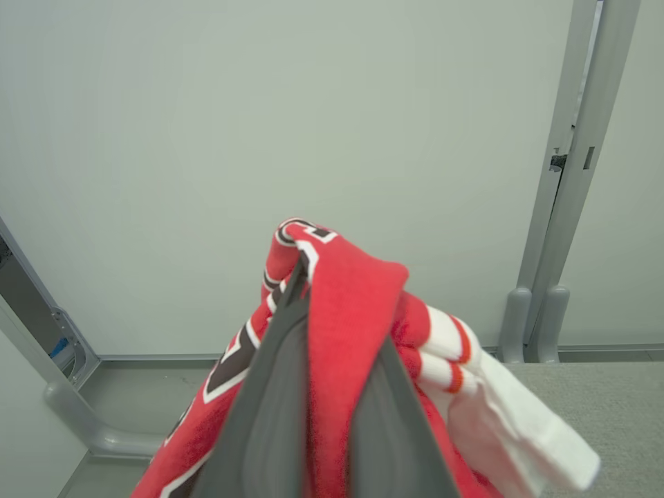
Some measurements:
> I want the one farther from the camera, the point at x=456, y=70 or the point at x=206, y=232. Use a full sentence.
As for the point at x=456, y=70 and the point at x=206, y=232, the farther away is the point at x=206, y=232.
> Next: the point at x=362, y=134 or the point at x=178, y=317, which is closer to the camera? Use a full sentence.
The nearer to the camera, of the point at x=362, y=134 and the point at x=178, y=317, is the point at x=362, y=134.
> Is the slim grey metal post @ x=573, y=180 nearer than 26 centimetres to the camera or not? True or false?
false
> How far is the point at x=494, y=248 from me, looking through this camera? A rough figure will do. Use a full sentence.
From the look of it, the point at x=494, y=248 is 57 centimetres from the camera.
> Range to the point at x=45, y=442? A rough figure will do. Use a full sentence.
The distance from the camera to the point at x=45, y=442 comes out to 50 centimetres.
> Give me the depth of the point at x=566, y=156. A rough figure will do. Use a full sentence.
The camera sees the point at x=566, y=156 at a depth of 48 centimetres.
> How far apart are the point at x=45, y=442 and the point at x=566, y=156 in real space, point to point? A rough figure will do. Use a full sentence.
Going straight from the point at x=45, y=442 to the point at x=566, y=156 covers 91 centimetres.
